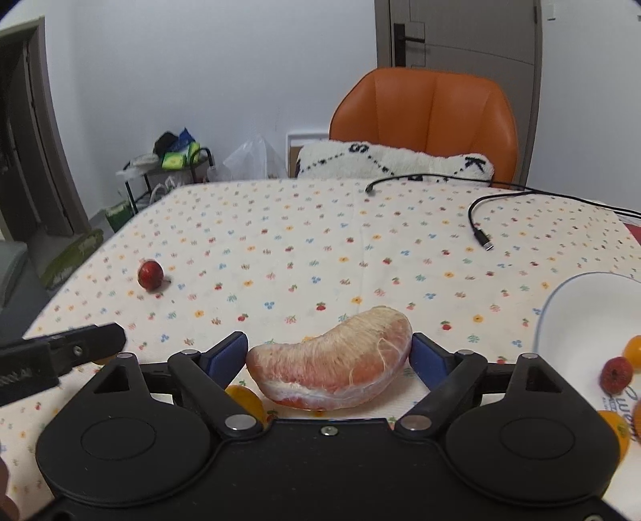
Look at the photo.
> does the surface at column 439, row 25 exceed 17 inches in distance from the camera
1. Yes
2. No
1. Yes
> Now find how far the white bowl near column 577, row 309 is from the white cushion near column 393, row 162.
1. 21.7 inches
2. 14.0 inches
1. 21.7 inches
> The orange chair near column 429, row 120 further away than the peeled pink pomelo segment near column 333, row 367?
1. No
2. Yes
2. Yes
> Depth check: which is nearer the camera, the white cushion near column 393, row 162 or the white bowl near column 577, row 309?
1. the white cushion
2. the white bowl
2. the white bowl
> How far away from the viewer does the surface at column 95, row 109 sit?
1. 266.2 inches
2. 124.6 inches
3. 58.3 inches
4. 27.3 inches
3. 58.3 inches
